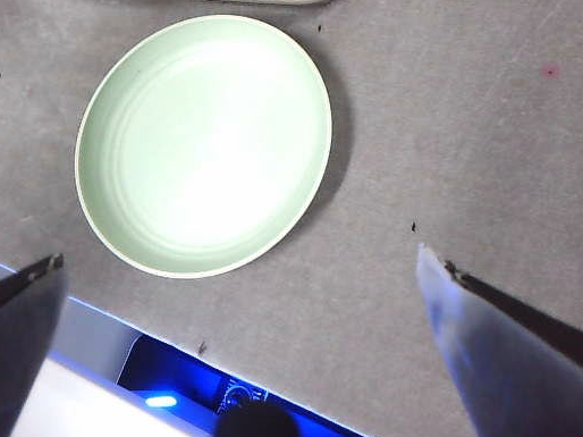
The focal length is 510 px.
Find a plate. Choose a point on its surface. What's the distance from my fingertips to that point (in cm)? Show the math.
Where the fingertips would meet: at (247, 267), depth: about 13.4 cm
Plate: at (204, 142), depth: about 38.5 cm
Forward = object depth - fingertip depth = 38.5 - 13.4 = 25.1 cm
Right of the fingertips: about -3.3 cm
Down from the fingertips: about -4.6 cm
Distance = sqrt(forward^2 + right^2 + down^2) = sqrt(25.1^2 + (-3.3)^2 + (-4.6)^2) = 25.7 cm
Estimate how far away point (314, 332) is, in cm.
32.8
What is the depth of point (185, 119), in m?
0.393
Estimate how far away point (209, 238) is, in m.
0.363
